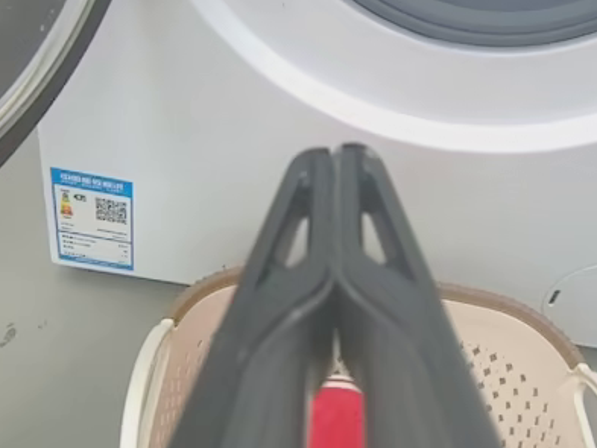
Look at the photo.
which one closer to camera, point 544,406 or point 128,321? point 544,406
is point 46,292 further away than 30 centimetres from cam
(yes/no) yes
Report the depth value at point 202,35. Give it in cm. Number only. 50.5
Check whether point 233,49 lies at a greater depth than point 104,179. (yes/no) no
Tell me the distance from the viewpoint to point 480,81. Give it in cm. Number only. 52.3
